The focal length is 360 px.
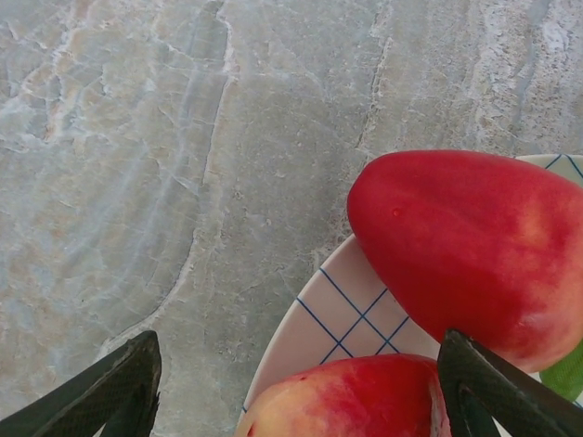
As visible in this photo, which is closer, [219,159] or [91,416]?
[91,416]

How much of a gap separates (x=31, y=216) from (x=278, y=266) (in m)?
0.091

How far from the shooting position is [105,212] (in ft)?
0.437

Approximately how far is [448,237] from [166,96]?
0.387ft

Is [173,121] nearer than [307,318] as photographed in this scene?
No

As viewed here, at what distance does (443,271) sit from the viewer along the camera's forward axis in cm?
9.1

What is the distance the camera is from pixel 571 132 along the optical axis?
156 millimetres

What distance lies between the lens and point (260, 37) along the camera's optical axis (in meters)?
0.154

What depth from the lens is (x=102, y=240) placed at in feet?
0.429

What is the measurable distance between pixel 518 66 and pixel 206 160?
145 mm

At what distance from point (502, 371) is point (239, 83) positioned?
0.132m

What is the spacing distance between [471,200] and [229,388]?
97mm

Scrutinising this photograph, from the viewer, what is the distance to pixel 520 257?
85mm

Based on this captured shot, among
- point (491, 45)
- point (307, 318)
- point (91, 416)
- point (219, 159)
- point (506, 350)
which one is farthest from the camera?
point (491, 45)

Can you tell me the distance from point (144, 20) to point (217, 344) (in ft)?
0.443

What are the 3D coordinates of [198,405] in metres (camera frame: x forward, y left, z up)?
(0.121, 0.031, -0.063)

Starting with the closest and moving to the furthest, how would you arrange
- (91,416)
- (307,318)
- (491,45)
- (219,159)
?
(91,416)
(307,318)
(219,159)
(491,45)

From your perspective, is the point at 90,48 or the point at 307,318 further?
the point at 90,48

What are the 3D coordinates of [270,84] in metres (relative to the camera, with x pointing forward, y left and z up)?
(0.150, 0.009, 0.055)

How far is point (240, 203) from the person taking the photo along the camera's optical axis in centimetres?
13.8

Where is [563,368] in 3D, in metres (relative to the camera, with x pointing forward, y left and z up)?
(0.101, -0.077, -0.043)

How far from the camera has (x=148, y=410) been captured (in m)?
0.087

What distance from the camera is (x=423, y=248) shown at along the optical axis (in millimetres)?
94
